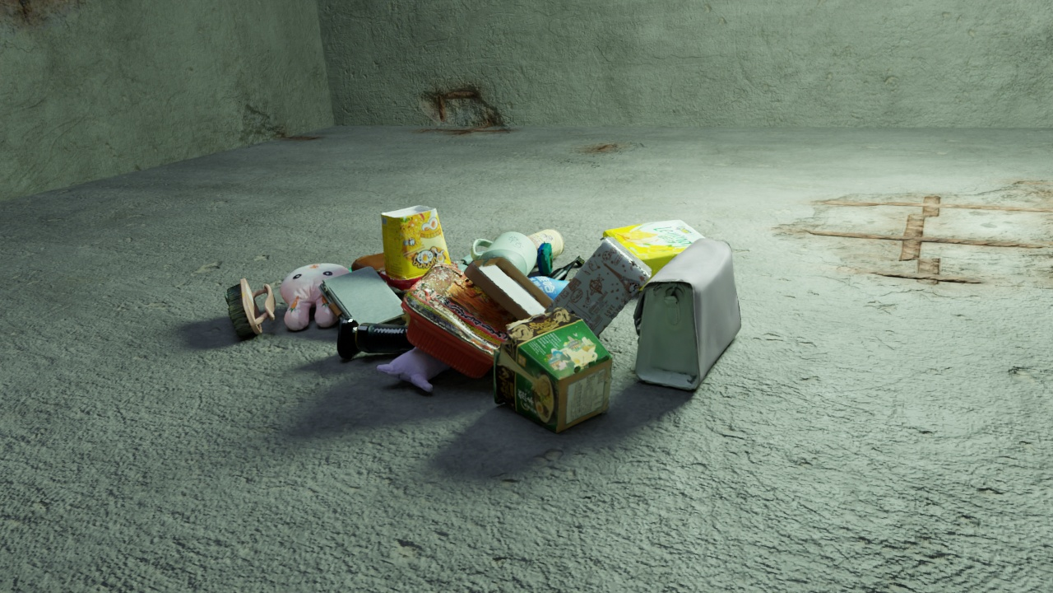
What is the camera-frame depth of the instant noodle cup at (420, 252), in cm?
128.5
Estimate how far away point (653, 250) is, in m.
1.305
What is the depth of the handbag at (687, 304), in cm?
99.2
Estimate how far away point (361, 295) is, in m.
1.195
